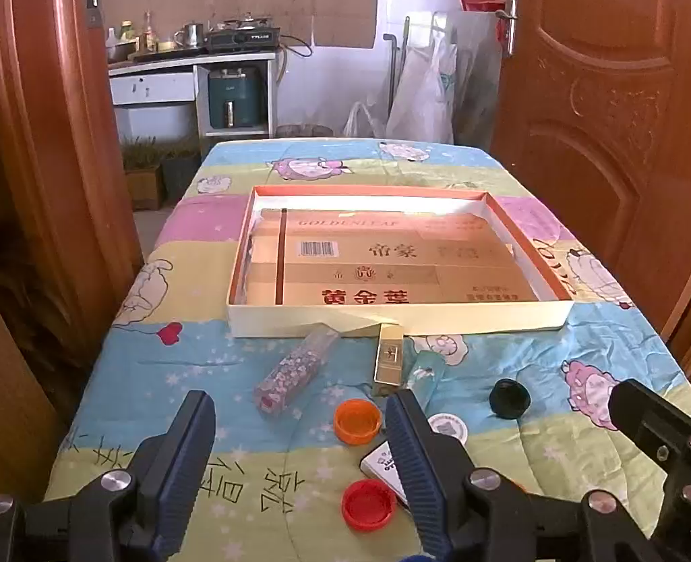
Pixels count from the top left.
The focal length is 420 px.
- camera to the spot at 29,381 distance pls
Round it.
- 8 in
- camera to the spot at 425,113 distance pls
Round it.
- 61 in
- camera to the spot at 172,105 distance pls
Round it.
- 73 in
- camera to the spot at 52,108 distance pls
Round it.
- 9 in
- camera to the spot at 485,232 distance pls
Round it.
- 19 in
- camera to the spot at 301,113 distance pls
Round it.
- 83 in
